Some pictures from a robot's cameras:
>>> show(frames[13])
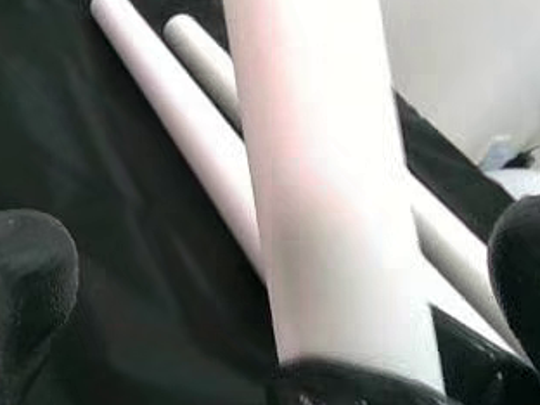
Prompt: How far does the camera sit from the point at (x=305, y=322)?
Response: 5.3 in

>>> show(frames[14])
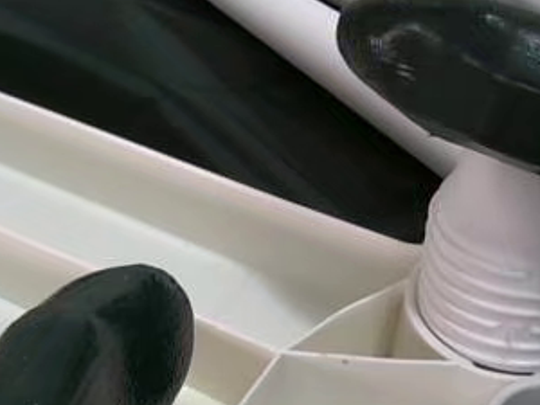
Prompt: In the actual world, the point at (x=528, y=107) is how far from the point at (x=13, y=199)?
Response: 7.8 in

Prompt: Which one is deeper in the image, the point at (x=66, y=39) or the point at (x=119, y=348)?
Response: The point at (x=66, y=39)

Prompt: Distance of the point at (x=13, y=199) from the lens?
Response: 10.5 in

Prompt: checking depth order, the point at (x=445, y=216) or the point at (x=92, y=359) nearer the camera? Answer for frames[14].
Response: The point at (x=92, y=359)

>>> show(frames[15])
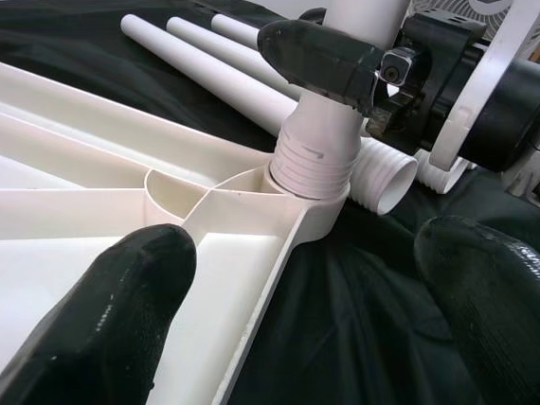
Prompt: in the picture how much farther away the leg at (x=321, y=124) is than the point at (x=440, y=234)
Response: 4.9 in

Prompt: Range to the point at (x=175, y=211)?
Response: 9.3 in

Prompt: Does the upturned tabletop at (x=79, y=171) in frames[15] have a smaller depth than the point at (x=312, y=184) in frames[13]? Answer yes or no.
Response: No

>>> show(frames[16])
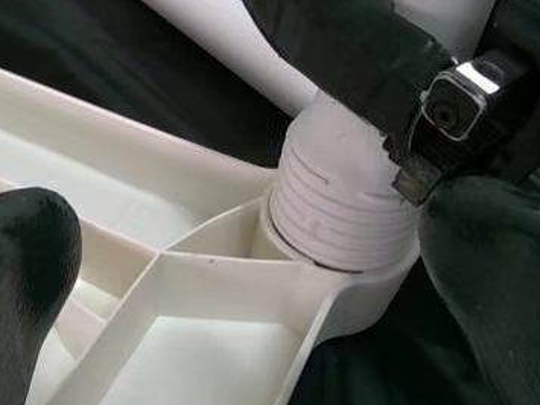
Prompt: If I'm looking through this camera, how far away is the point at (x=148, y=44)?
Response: 13.4 in

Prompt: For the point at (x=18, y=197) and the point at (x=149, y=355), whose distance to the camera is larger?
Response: The point at (x=149, y=355)

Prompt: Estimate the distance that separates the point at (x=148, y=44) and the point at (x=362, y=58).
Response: 8.9 in

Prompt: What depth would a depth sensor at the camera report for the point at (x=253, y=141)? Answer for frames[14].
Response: 12.3 in

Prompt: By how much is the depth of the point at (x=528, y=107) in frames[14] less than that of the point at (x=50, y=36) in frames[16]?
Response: 7.7 in

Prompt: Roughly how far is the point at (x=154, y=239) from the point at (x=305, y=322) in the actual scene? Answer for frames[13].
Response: 7.8 in

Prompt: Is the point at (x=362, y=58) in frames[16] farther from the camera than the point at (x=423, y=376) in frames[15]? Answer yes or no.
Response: No

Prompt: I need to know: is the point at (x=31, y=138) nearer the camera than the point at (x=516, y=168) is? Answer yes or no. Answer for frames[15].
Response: No

